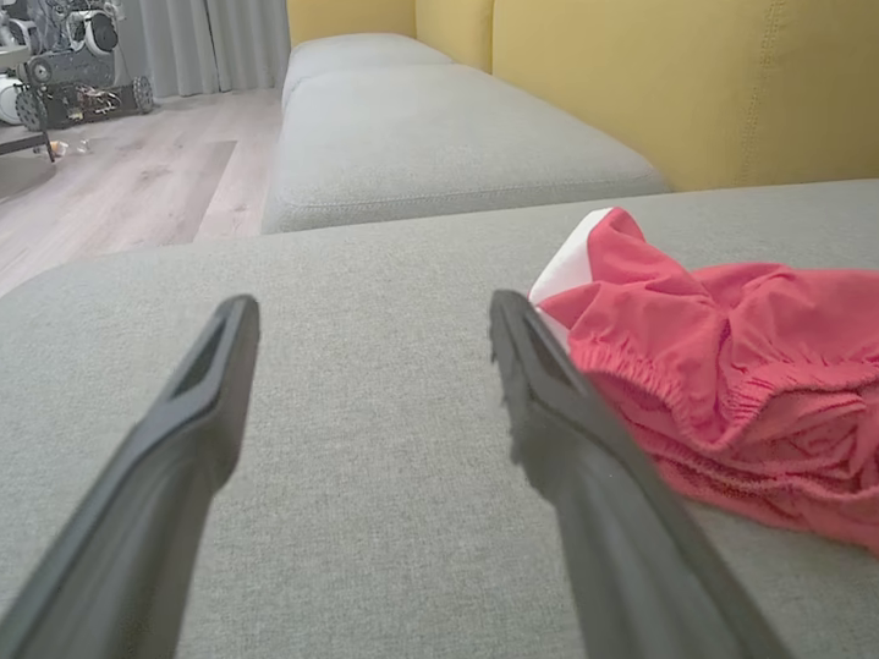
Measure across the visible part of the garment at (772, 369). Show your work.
Real size ≈ 11.6 cm
Opposite edges: (734, 512), (800, 269)
Size in pixels = sqrt((800 - 734)^2 + (512 - 269)^2) = 252 px
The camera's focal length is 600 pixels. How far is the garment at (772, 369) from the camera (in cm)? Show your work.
Distance from the camera = focal length * real size / size in pixels = 600 * 11.6 / 252 = 27.6 cm
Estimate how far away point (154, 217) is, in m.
1.781
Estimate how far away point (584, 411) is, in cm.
7.7
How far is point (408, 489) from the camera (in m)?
0.286
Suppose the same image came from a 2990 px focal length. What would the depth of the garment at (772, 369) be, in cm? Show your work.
Distance from the camera = focal length * real size / size in pixels = 2990 * 11.6 / 252 = 137.6 cm
